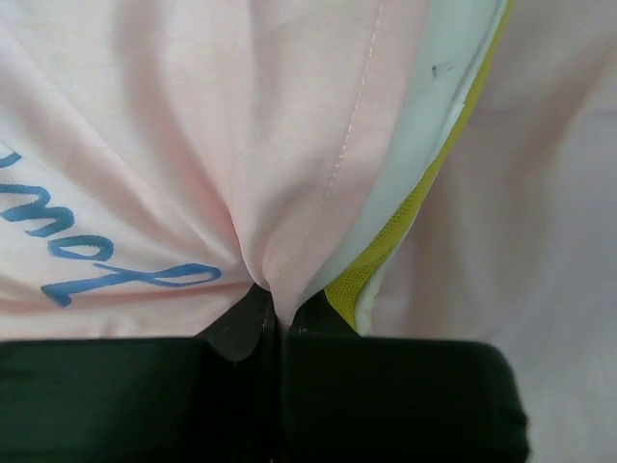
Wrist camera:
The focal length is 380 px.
**For this image, is the camera closer to the pillow at <424, 164> or not, when compared with point <143, 177>?**
yep

**For this image, is the camera closer to point <307, 324> or not, when compared with point <473, 91>?**
yep

**For this image, is the camera closer to point <282, 52> or not, when compared with point <464, 207>?**
yep

**What is the true 3D distance from the pillow at <424, 164> to point <473, 91>? A rough figure will do.**
My estimate is 3 cm.

**Camera distance of point <455, 236>? A rough figure will do.**
Point <455, 236> sits about 17 cm away.

